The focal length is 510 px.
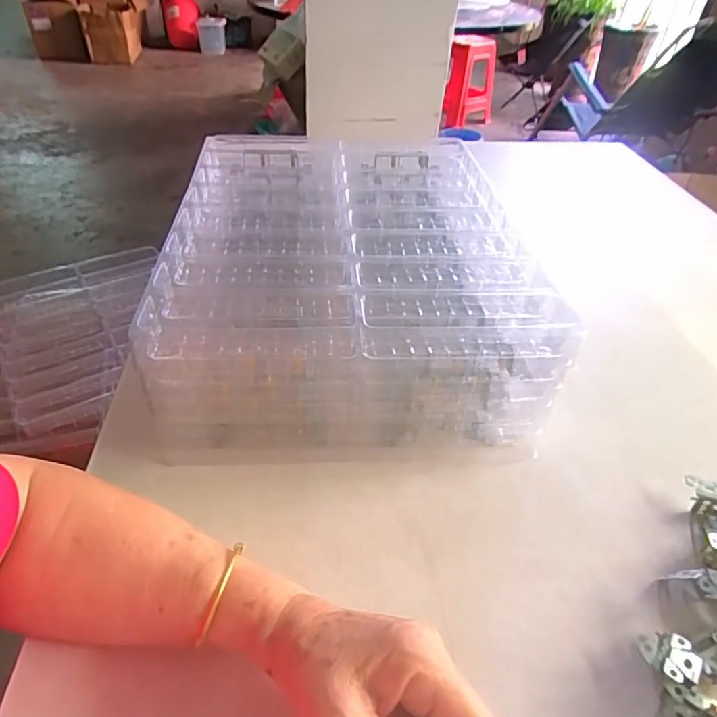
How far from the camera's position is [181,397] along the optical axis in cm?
40.7

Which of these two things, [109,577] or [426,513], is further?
[426,513]

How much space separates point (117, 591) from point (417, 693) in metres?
0.19

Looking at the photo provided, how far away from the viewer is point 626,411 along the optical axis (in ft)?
1.73

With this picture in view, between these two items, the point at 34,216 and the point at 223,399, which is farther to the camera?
the point at 34,216

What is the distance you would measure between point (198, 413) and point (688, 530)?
0.42m

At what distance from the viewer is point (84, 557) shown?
0.31 metres

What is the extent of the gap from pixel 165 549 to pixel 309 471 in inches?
6.15

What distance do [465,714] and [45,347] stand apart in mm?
909

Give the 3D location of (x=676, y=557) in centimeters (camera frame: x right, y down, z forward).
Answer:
(25.0, 15.7, 40.6)

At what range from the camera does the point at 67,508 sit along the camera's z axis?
0.32 meters

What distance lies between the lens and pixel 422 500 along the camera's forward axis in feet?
1.41

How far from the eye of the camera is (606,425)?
513mm

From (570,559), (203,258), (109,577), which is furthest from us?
(203,258)

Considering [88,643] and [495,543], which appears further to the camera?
[495,543]

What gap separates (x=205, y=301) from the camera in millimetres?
431

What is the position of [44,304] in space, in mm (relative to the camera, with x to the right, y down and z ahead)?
(-613, -105, 965)

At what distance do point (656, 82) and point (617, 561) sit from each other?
2.58 m

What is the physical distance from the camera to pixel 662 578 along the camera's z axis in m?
0.39

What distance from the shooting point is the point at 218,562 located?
0.31 meters

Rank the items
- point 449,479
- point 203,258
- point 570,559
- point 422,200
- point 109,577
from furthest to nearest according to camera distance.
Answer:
point 422,200 > point 203,258 > point 449,479 > point 570,559 > point 109,577

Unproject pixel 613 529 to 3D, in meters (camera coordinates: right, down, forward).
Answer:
(0.211, 0.141, 0.424)

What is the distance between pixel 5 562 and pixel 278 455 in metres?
0.21
